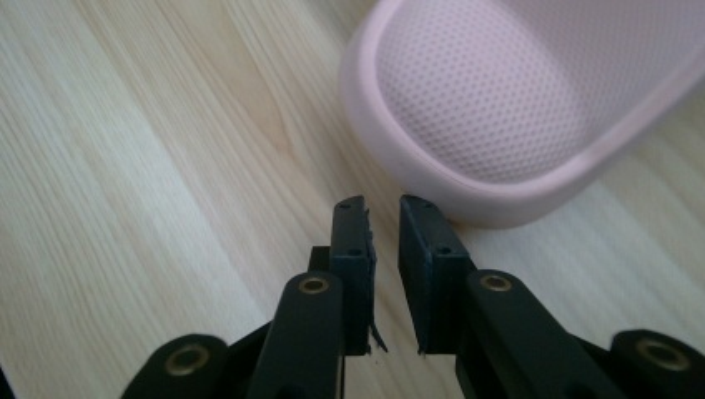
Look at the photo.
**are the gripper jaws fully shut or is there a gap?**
Slightly open, with a gap

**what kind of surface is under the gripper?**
Light wood-grain surface

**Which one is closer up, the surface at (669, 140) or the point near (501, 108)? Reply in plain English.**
The point near (501, 108) is closest.

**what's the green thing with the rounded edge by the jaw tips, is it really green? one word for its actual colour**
Pink

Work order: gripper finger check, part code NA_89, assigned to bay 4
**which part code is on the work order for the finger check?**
NA_89

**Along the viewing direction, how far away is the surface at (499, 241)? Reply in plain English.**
0.132 m from the camera.

